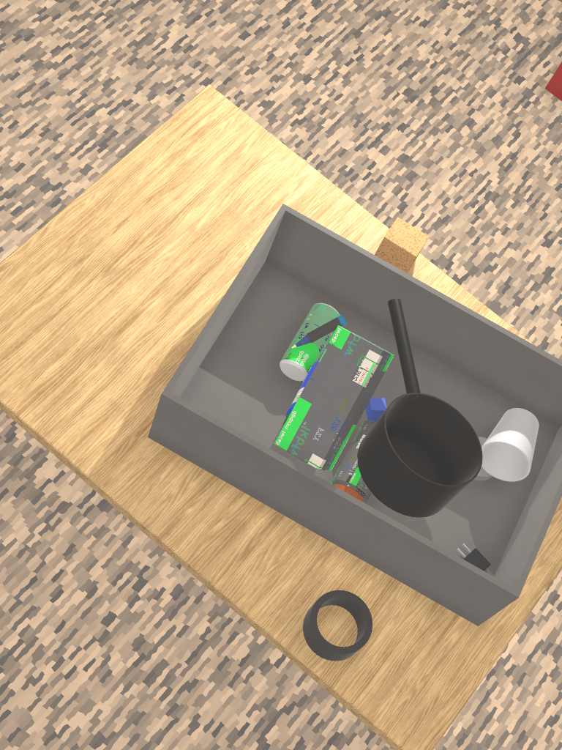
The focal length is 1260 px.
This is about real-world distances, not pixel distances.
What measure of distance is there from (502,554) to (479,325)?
37.2cm

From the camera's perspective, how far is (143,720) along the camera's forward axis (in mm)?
2551

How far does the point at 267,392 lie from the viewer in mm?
2074

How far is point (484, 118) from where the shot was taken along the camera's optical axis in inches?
134.34

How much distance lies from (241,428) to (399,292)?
13.39 inches

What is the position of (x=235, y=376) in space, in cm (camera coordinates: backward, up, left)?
(-207.5, -0.2, 7.4)

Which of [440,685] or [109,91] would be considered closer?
[440,685]

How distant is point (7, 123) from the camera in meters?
3.084

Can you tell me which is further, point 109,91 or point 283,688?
point 109,91

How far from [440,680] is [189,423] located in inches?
21.69

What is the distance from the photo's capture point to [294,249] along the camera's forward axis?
2.107m

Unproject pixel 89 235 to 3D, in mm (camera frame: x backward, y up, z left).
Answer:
(-2132, 236, 324)

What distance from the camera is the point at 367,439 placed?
1.936 metres

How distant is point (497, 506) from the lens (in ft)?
6.809

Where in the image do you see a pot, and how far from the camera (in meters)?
[418, 443], 2.022 meters

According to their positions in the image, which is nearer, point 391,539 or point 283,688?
point 391,539

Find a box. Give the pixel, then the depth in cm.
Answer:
[402,244], 216.5 cm

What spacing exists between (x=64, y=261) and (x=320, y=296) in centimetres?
44.0

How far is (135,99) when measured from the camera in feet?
10.482
